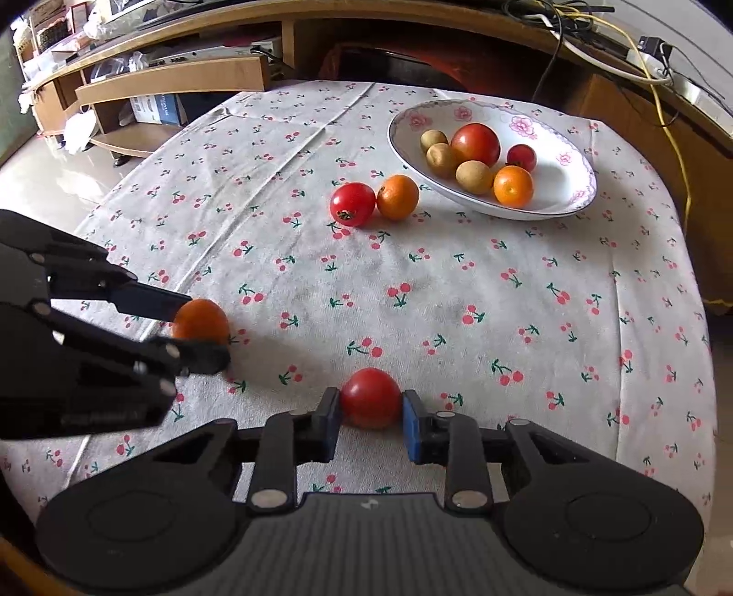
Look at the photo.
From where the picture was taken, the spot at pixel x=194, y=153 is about 30 centimeters away.
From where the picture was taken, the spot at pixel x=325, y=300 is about 20 centimeters away.
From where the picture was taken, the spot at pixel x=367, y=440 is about 16 centimeters away.
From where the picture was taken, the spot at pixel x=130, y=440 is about 15 centimeters away.
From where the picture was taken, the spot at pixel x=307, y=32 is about 36 centimeters away.
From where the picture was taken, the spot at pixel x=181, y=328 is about 16 centimeters away.
